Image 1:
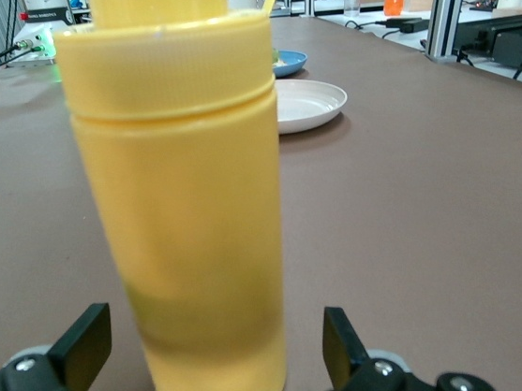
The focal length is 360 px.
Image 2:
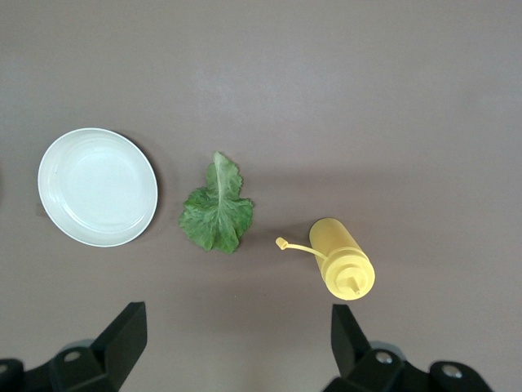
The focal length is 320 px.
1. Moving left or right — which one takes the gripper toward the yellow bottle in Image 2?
right
